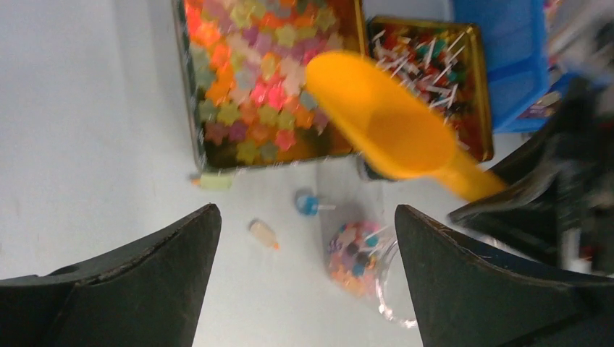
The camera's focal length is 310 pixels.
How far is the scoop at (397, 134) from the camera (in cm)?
22.1
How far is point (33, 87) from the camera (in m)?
0.233
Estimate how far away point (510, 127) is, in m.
0.400
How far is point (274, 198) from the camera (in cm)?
31.5
